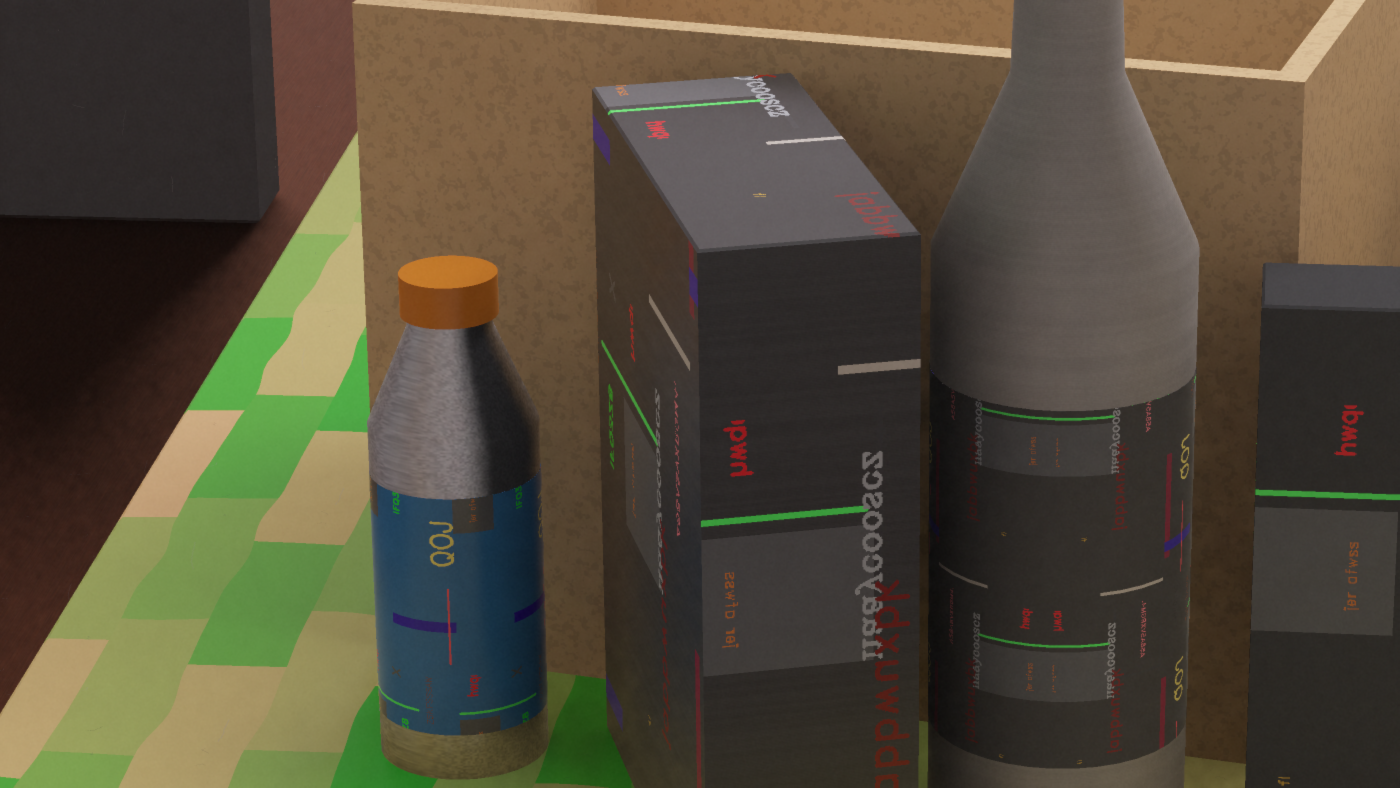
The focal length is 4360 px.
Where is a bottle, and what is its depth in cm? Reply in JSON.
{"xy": [457, 535], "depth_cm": 131.2}
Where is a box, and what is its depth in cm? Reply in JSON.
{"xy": [755, 442], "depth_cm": 118.0}
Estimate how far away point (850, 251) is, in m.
1.166
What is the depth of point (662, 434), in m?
1.232
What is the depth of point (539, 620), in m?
1.341
